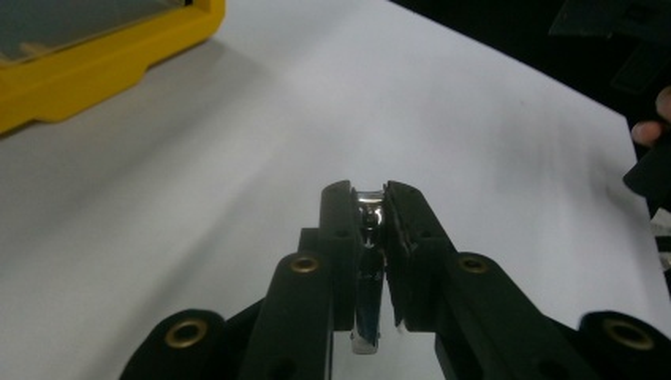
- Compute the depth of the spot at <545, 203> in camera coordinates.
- 23.6 centimetres
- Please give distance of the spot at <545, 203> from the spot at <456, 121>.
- 8.7 centimetres
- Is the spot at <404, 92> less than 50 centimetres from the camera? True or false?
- True
